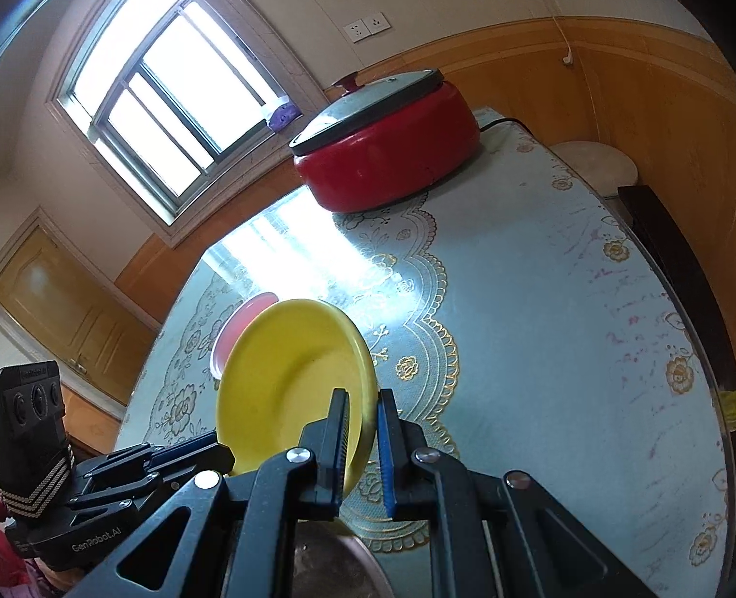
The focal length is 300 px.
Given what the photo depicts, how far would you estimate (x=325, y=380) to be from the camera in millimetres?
167

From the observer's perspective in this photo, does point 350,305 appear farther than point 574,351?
Yes

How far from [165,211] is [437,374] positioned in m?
2.038

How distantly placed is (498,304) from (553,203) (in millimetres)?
150

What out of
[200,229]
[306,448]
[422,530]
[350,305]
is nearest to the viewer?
[306,448]

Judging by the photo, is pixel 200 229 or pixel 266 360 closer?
pixel 266 360

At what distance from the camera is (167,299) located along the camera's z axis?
2071 mm

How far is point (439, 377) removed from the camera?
0.714ft

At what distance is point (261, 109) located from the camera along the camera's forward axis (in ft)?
3.688

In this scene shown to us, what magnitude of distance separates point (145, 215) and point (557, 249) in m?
2.129

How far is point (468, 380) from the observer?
20.3cm

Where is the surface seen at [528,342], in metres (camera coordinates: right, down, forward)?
(0.119, 0.030, 0.197)

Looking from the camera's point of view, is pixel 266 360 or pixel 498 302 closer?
pixel 266 360

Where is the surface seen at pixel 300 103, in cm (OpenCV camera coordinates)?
(-29.2, -87.8, 110.7)

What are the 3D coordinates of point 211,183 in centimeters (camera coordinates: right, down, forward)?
(-85.1, -64.7, 140.2)

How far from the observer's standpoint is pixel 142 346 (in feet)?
7.180

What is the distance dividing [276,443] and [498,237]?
0.269m

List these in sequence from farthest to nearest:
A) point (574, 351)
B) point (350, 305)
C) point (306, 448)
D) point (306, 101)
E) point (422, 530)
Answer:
point (306, 101)
point (350, 305)
point (574, 351)
point (422, 530)
point (306, 448)

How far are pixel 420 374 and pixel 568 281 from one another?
0.147m

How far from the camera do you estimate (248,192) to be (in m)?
1.425

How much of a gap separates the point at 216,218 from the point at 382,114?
152.9 cm

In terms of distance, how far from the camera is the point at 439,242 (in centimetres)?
32.0

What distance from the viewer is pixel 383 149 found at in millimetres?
359
